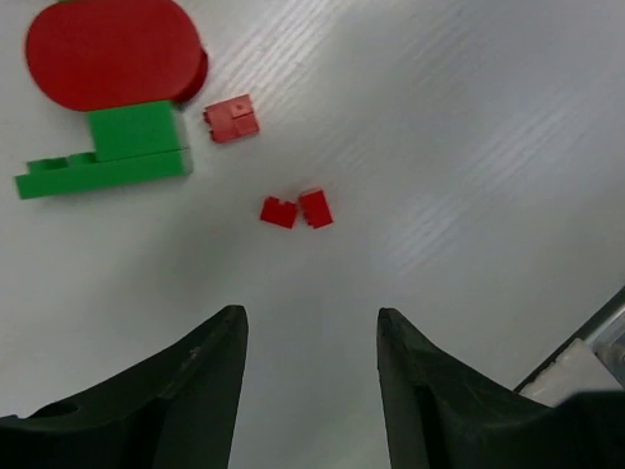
### Which one is closer up, the spot at pixel 188,204 or the spot at pixel 513,384?
A: the spot at pixel 513,384
B: the spot at pixel 188,204
B

### camera to the spot at pixel 181,12 distance pls
A: 38 centimeters
B: 163 centimeters
C: 18 centimeters
D: 79 centimeters
C

### The spot at pixel 181,12 from the spot at pixel 188,204, distance?
A: 8 centimeters
B: 4 centimeters
C: 3 centimeters
D: 6 centimeters
A

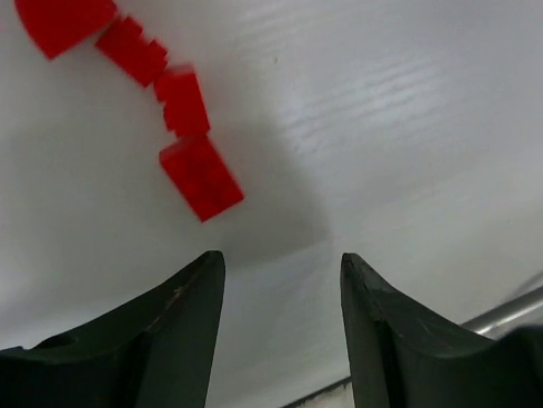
### Which one is closer up, the spot at pixel 247,136 or the spot at pixel 340,381?
A: the spot at pixel 247,136
B: the spot at pixel 340,381
A

### camera to the spot at pixel 48,288 distance pls
A: 42 centimeters
B: 14 centimeters
C: 72 centimeters
D: 25 centimeters
B

### The spot at pixel 529,297 from the spot at pixel 516,147, distance?
A: 4 centimeters
B: 8 centimeters
C: 6 centimeters
D: 3 centimeters
B

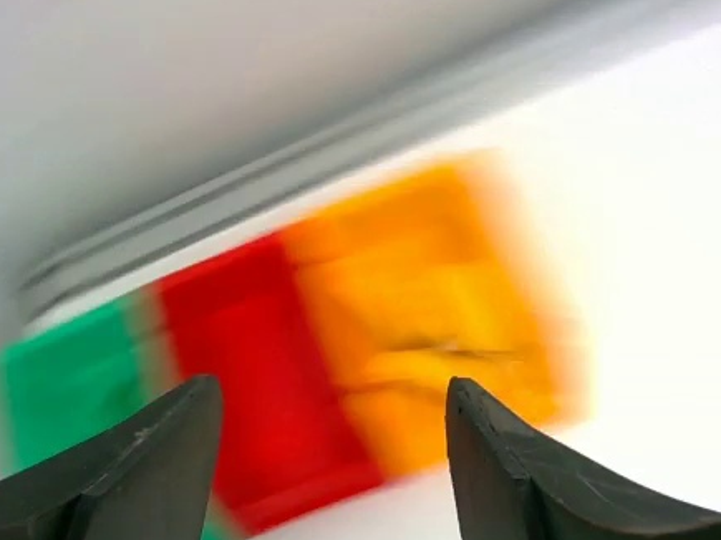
### Which one is closer up, the spot at pixel 706,448 or the spot at pixel 619,4?
A: the spot at pixel 619,4
B: the spot at pixel 706,448
B

### camera to the spot at pixel 345,133 distance pls
A: 55 centimeters
B: 33 centimeters
A

### The spot at pixel 619,4 from the spot at pixel 572,19, distance?
A: 4 centimeters
B: 2 centimeters
C: 6 centimeters
D: 10 centimeters
A

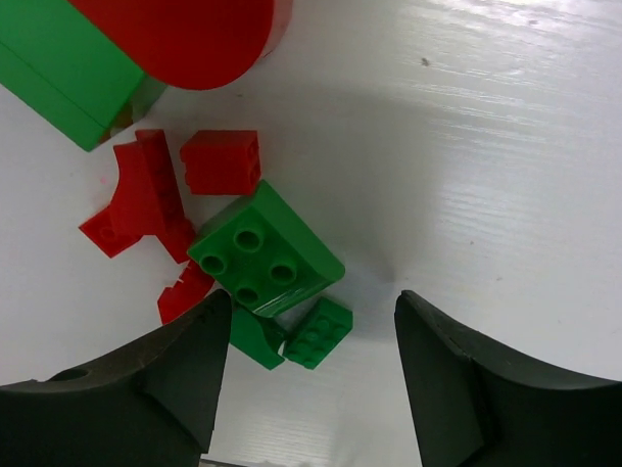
### Which one is closer up, the spot at pixel 169,259 or the spot at pixel 483,14?
A: the spot at pixel 483,14
B: the spot at pixel 169,259
A

### camera to the spot at pixel 552,242 distance pls
A: 27 centimeters
B: 14 centimeters
B

### The spot at pixel 552,242 from the spot at pixel 602,315, distance?
A: 4 centimeters
B: 3 centimeters
C: 2 centimeters
A

